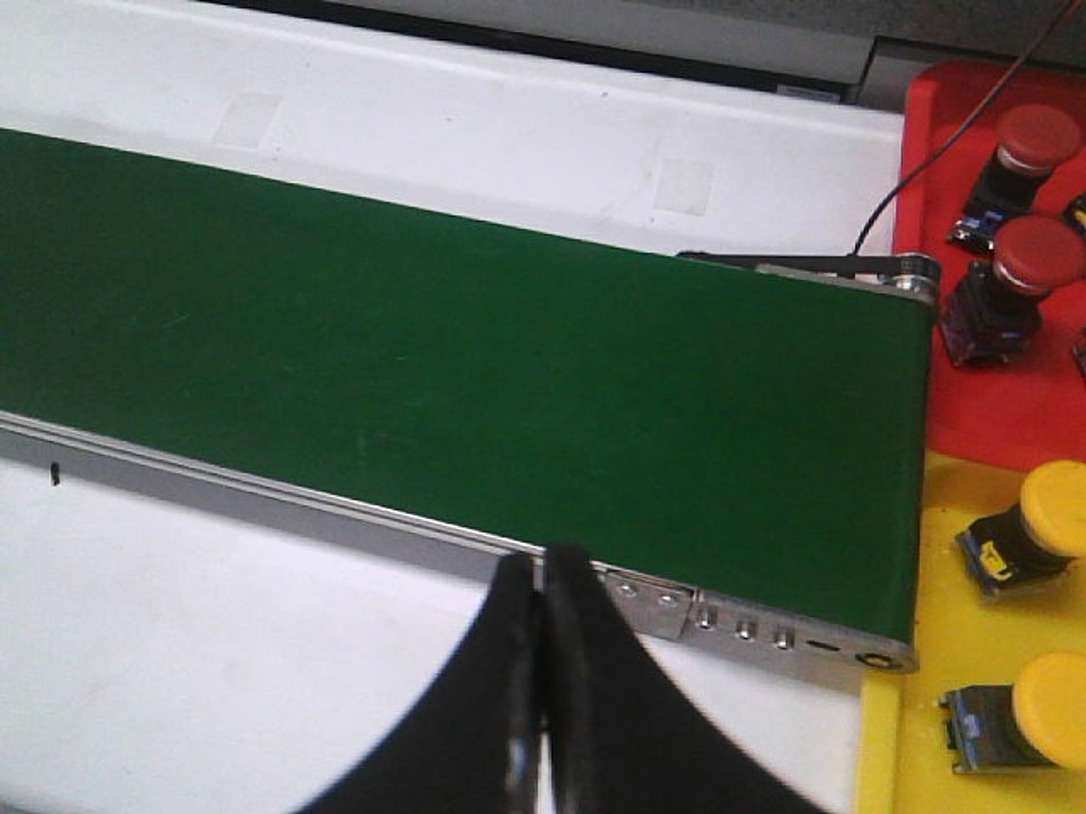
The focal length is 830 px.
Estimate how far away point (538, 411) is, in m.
0.347
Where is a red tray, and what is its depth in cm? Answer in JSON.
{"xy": [1015, 416], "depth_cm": 40.9}
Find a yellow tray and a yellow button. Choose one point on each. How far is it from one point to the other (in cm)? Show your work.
Yellow tray: at (971, 643), depth ≈ 35.9 cm
Yellow button: at (1049, 687), depth ≈ 27.8 cm
Difference across the image ≈ 1.9 cm
Depth difference = 35.9 − 27.8 = 8.1 cm
Distance = √(difference across the image² + depth difference²) = √(1.9² + 8.1²) = 8.3 cm
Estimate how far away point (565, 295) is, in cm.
37.4
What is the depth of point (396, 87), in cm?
54.6
